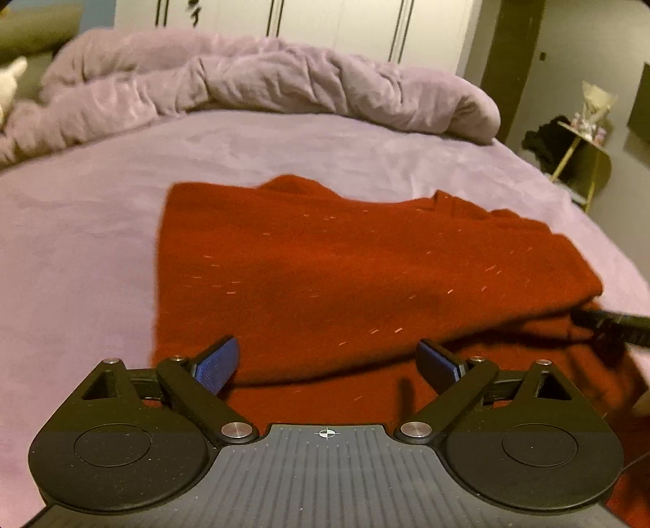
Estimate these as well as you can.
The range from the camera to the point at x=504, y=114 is 256.1 cm.
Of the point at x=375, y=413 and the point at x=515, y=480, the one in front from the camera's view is the point at x=515, y=480.
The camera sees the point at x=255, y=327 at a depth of 16.6 cm.
